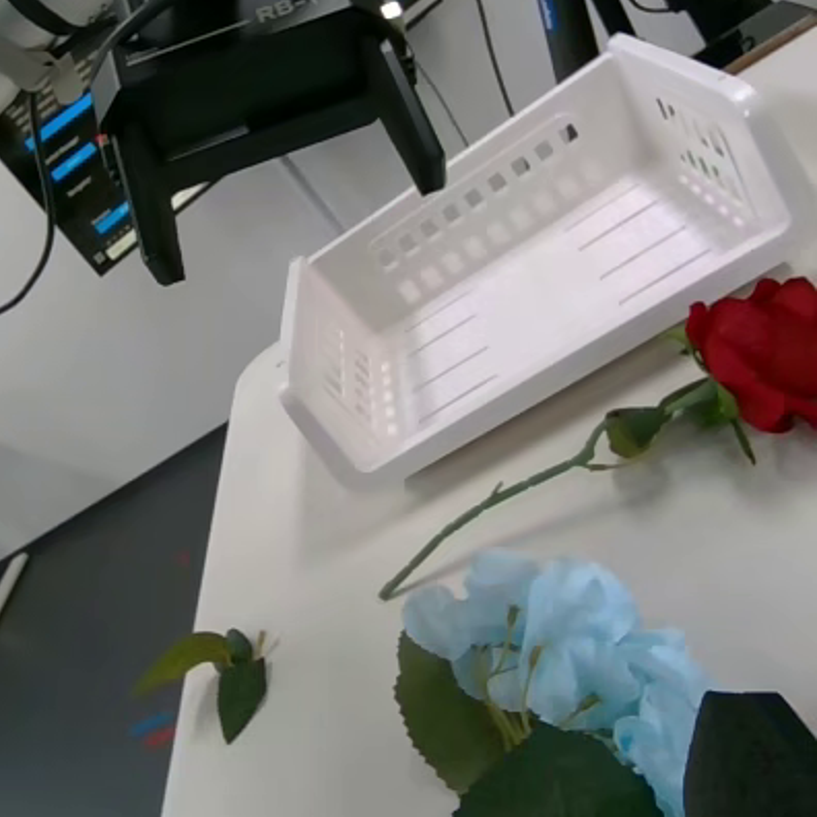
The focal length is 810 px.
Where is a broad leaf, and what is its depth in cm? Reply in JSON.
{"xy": [461, 739], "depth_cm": 38.7}
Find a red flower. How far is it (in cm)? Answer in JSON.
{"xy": [766, 349], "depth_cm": 39.2}
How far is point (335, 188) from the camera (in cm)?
235.7
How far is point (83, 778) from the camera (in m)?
1.838
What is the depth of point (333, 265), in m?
0.786
